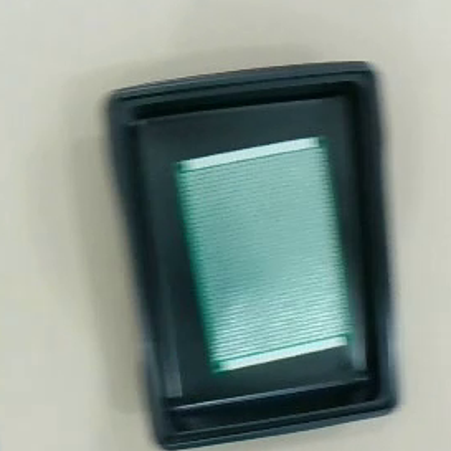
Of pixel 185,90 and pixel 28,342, pixel 28,342 is lower.
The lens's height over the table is 32.5 cm.
